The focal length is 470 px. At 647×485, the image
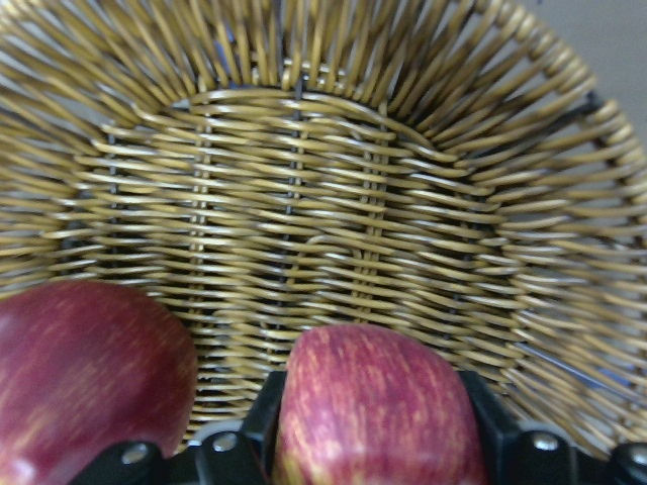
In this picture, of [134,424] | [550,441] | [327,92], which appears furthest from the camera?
[327,92]

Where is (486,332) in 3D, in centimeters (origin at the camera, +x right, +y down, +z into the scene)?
(6.1, 3.5, 18.0)

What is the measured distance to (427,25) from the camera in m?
0.14

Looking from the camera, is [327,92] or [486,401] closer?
[486,401]

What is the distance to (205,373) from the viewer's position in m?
0.19

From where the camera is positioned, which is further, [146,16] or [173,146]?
[173,146]

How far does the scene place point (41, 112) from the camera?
0.505ft

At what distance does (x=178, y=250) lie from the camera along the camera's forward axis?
178mm

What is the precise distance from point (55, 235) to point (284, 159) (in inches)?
3.52

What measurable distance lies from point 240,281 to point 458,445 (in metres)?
0.10

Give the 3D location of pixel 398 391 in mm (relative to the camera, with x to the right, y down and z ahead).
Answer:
(17, 35, 110)

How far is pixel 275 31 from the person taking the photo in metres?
0.15

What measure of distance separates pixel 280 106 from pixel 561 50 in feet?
0.28

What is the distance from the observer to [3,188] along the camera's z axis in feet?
0.52

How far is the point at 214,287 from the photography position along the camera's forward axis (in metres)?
0.18

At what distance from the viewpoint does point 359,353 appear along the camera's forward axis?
120 millimetres

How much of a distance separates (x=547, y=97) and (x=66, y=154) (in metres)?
0.16

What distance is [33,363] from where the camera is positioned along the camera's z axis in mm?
116

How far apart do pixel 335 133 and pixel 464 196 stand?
5.1 cm

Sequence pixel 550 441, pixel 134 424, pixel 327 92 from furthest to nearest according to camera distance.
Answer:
1. pixel 327 92
2. pixel 134 424
3. pixel 550 441

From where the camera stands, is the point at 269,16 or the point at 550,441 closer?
the point at 550,441

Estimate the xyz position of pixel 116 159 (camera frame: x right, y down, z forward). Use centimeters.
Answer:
(-7.6, -3.0, 16.8)

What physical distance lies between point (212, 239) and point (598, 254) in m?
0.13
